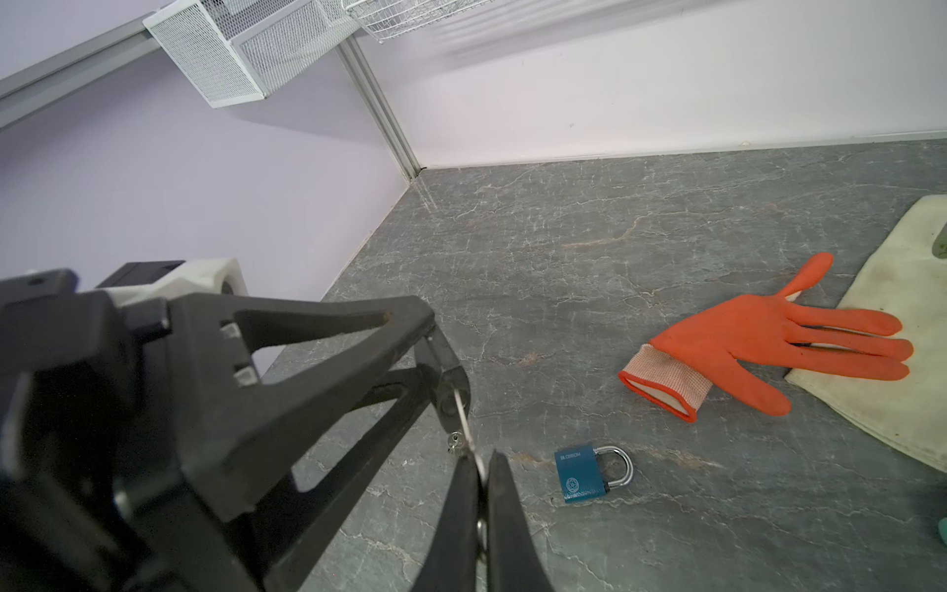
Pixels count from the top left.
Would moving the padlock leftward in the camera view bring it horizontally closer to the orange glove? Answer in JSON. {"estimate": "no"}
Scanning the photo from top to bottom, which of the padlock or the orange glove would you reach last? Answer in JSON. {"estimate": "the padlock"}
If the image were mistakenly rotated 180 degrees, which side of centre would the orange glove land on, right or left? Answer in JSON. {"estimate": "left"}
